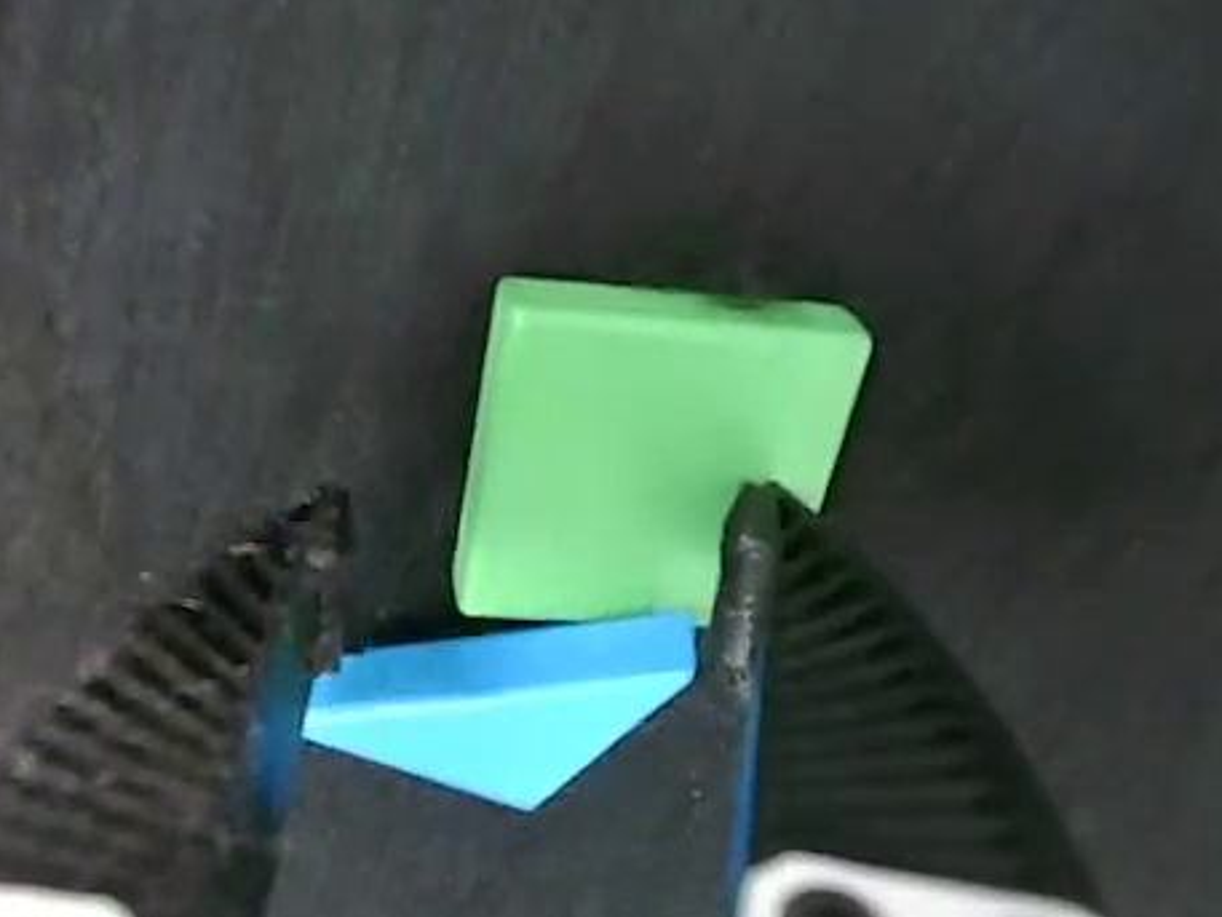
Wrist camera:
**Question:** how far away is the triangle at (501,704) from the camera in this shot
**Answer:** 129 millimetres

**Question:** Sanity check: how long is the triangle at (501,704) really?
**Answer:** 38 millimetres

